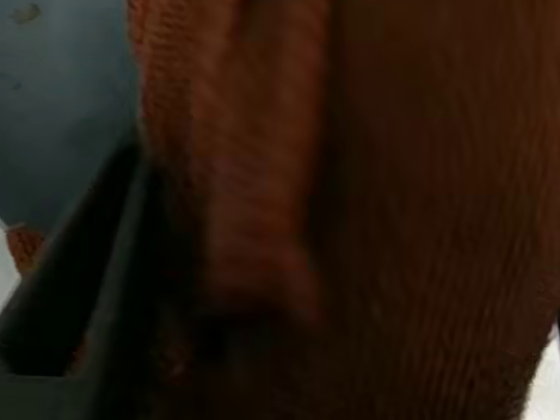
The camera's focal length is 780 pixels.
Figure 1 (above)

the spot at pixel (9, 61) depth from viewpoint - 155 mm
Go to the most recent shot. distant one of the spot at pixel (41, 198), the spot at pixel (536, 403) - the spot at pixel (536, 403)
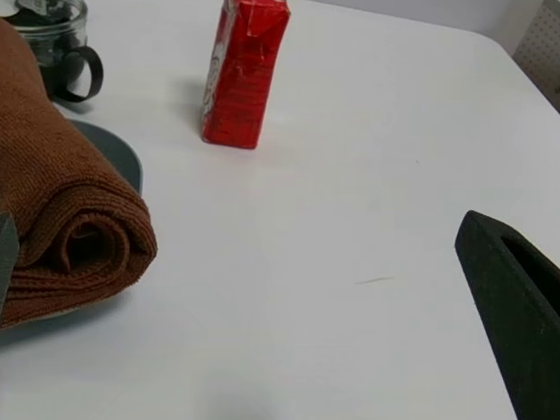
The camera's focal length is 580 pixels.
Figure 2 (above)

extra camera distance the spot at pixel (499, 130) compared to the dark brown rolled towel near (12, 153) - 296 mm
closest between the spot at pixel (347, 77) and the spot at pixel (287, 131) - the spot at pixel (287, 131)
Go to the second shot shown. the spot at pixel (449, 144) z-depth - 439 mm
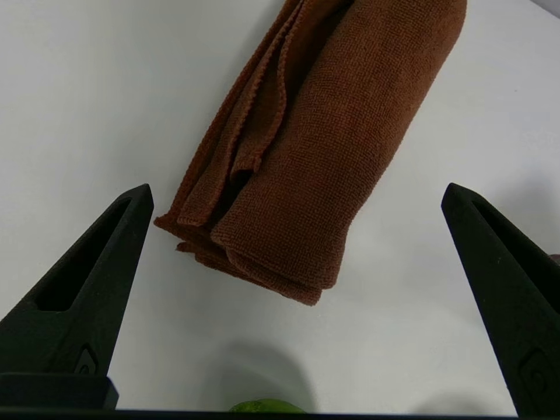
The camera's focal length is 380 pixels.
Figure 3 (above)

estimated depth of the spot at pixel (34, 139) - 188 mm
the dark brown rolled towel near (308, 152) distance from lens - 150 mm
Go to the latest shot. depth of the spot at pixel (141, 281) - 193 mm
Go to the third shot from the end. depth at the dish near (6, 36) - 153 mm
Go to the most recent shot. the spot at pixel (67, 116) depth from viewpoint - 190 mm
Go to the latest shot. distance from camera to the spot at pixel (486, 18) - 226 mm
